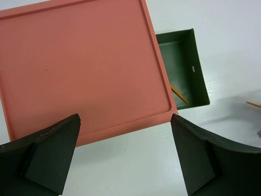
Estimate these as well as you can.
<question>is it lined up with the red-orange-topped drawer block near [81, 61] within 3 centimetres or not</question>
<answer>No</answer>
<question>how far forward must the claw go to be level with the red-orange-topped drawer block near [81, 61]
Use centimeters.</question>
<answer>8</answer>
